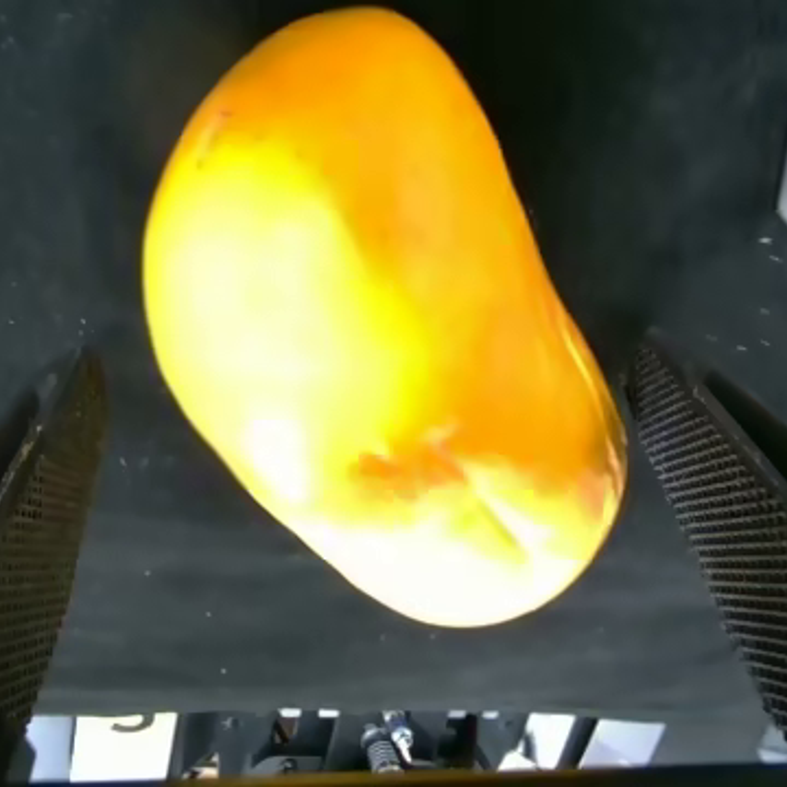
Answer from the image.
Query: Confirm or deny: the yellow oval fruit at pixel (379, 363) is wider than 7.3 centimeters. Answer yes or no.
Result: No.
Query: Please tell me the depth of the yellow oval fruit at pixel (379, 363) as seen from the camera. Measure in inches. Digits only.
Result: 3
